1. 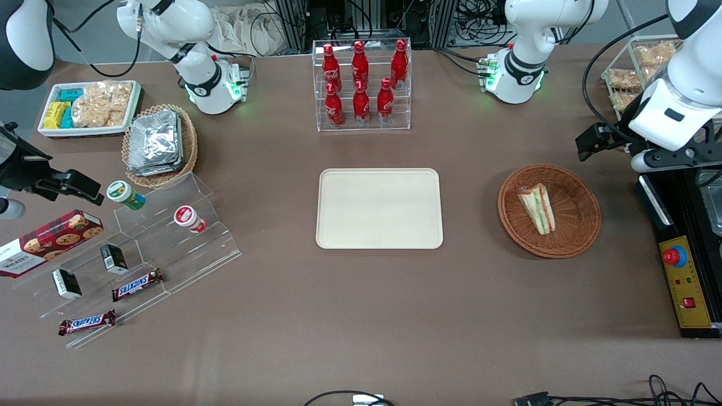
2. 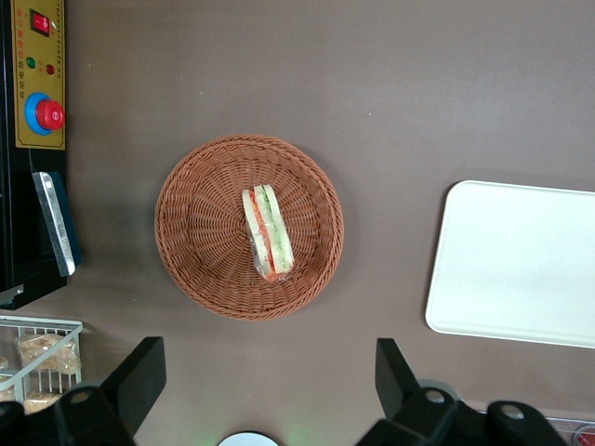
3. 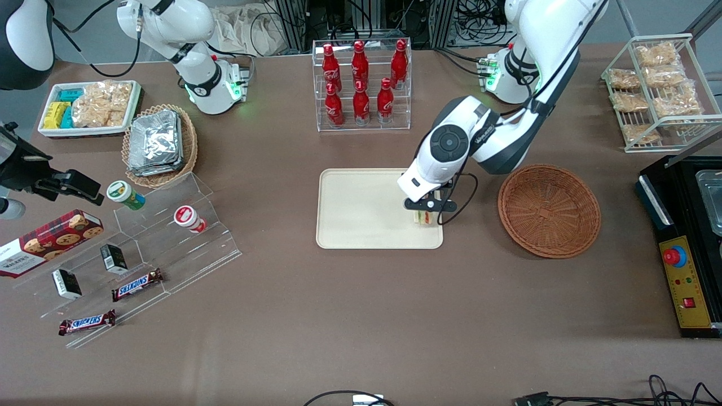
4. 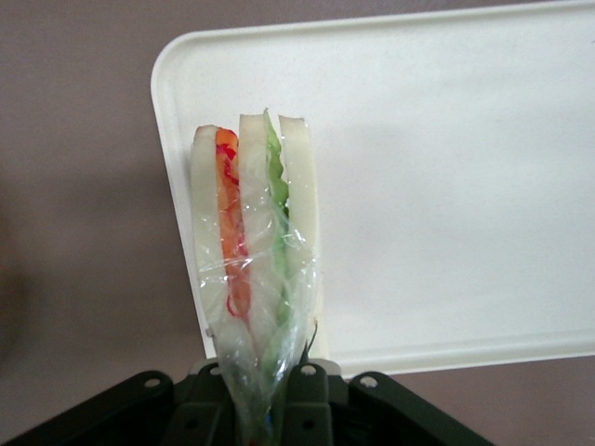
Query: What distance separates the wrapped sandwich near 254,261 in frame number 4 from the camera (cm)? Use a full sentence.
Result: The wrapped sandwich near 254,261 in frame number 4 is at a depth of 12.1 centimeters.
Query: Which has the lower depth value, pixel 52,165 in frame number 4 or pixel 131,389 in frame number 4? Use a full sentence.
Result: Looking at pixel 52,165 in frame number 4 and pixel 131,389 in frame number 4, the camera sits closer to pixel 131,389 in frame number 4.
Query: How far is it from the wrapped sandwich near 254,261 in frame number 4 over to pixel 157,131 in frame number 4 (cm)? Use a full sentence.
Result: The actual distance between the wrapped sandwich near 254,261 in frame number 4 and pixel 157,131 in frame number 4 is close to 16.7 centimeters.
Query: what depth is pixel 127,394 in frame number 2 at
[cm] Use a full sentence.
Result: The distance from the camera to pixel 127,394 in frame number 2 is 11.6 centimeters.
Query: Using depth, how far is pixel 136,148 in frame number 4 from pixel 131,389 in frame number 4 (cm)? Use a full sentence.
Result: From pixel 136,148 in frame number 4 to pixel 131,389 in frame number 4 it is 18.7 centimeters.
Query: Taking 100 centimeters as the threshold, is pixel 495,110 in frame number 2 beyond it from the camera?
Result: no
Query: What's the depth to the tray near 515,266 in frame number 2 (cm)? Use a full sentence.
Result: From where the picture was taken, the tray near 515,266 in frame number 2 is about 59.8 centimeters away.
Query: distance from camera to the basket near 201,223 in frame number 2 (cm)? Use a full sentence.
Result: The distance between the lens and the basket near 201,223 in frame number 2 is 60.0 centimeters.
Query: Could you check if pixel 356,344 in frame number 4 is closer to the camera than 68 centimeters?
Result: yes
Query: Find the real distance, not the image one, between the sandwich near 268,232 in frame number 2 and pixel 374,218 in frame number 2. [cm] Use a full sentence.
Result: Measured point to point, the sandwich near 268,232 in frame number 2 and pixel 374,218 in frame number 2 are 19.0 centimeters apart.
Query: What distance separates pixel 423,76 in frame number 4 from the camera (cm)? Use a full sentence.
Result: The camera sees pixel 423,76 in frame number 4 at a depth of 23.6 centimeters.
